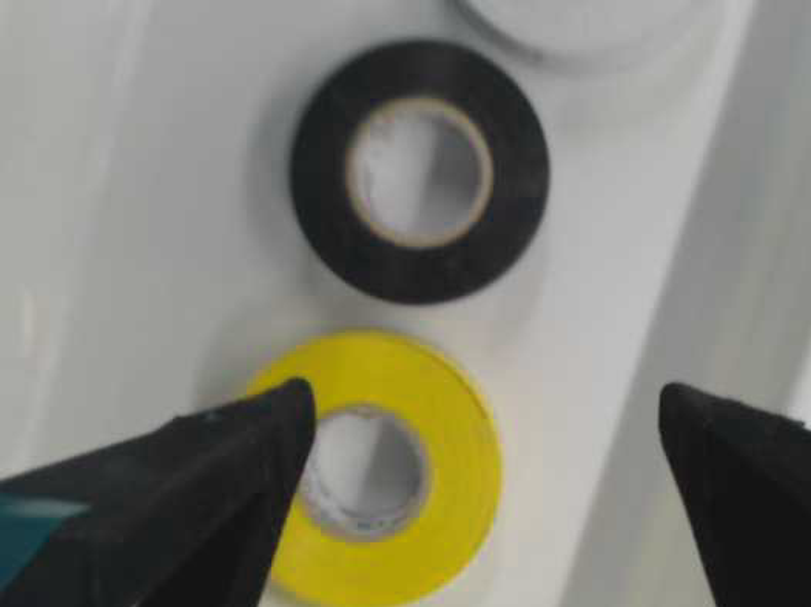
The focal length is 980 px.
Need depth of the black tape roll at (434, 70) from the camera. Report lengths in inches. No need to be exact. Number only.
10
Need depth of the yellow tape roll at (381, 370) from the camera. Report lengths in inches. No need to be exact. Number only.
10
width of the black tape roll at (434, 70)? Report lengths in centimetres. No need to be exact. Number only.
7
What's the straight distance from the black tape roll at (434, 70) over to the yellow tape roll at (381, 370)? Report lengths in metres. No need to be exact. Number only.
0.08
